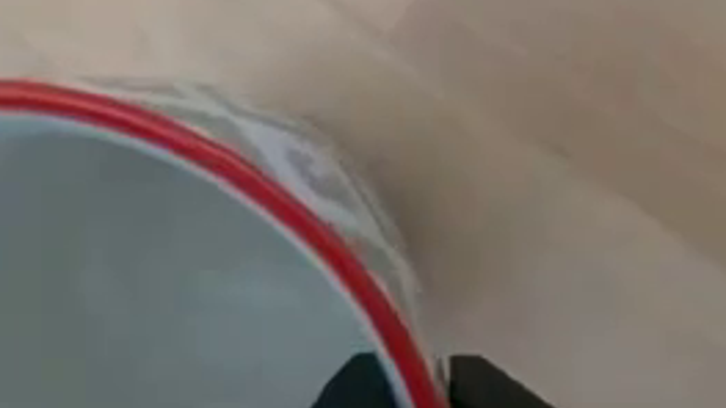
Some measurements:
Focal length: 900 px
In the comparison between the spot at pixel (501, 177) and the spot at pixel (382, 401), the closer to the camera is the spot at pixel (382, 401).
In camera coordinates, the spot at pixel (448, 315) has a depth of 18 centimetres.
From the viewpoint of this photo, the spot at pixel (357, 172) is 18 centimetres away.
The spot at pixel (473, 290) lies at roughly 18 centimetres from the camera.
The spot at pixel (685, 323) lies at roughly 17 centimetres from the camera.
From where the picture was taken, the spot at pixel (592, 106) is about 17 centimetres away.
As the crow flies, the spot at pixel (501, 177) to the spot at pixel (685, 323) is 4 centimetres.
